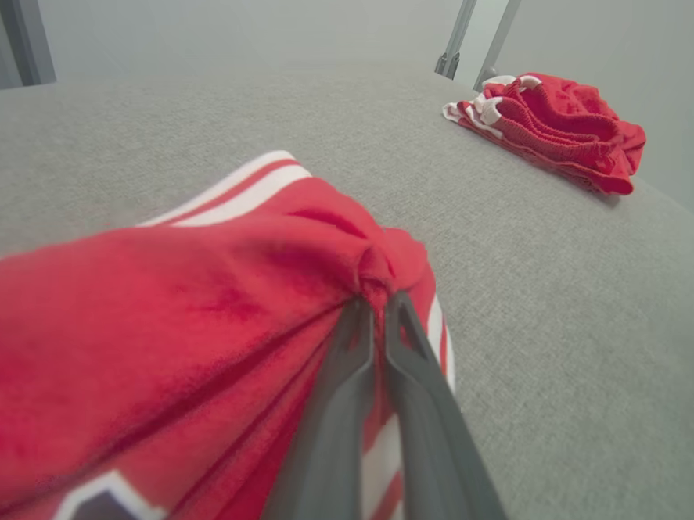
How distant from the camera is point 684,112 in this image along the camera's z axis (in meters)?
0.731

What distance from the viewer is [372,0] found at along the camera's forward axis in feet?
2.634

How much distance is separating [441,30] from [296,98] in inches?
35.87

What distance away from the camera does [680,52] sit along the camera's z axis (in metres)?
0.718

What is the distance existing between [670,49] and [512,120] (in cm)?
77.1

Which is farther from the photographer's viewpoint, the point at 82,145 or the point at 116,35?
the point at 116,35

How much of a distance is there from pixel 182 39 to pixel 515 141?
532mm

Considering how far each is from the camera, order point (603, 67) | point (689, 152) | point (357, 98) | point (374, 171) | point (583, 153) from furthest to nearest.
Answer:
point (603, 67) > point (689, 152) > point (357, 98) > point (583, 153) > point (374, 171)

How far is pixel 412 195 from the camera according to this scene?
0.236 meters

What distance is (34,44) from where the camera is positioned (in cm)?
48.6

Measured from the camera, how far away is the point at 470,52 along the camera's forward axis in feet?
3.630

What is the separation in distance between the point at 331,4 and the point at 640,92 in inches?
27.64

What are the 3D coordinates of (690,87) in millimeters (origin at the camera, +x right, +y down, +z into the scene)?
(707, -360, 714)

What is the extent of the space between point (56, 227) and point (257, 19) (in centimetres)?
63.5

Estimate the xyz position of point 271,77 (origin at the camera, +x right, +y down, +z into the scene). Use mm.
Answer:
(-65, -160, 348)

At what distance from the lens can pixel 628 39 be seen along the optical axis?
0.807 m

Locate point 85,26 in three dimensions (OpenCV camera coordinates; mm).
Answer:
(-330, -295, 510)

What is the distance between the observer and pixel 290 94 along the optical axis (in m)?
0.328

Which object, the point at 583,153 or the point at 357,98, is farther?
the point at 357,98

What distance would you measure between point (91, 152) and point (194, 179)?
0.171ft

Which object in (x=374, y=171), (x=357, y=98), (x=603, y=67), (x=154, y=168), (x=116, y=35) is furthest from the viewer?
(x=603, y=67)

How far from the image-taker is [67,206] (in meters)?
0.168

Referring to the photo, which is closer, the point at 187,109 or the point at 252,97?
the point at 187,109
